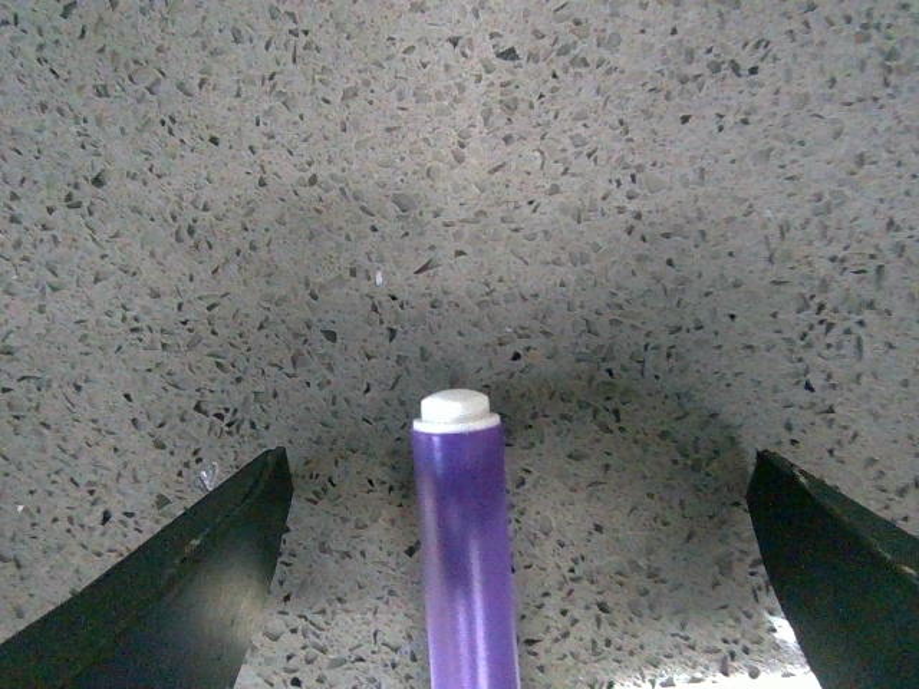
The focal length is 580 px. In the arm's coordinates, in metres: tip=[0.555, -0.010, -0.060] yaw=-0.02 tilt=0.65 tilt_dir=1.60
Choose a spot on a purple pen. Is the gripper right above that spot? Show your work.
Purple pen: at (457, 437)
Where the gripper would land: (509, 473)
Error right in the image ≈ -0.009 m
Error up in the image ≈ 0.007 m
Image right, in the arm's axes = (cos(yaw), sin(yaw)) = (cos(-0.02), sin(-0.02)) = (1.000, -0.020)
Image up, in the arm's axes = (-sin(yaw), cos(yaw)) = (0.020, 1.000)
Move = error right · image right + error up · image up = -0.009 · (1.000, -0.020) + 0.007 · (0.020, 1.000) = (-0.009, 0.007) m
New position = tip + move = (0.555, -0.010) + (-0.009, 0.007) = (0.546, -0.003) m
Distance to move = √((-0.009)² + 0.007²) = 0.011 m
Lined up (within 0.02 m)? 0.011 < 0.02, so yes
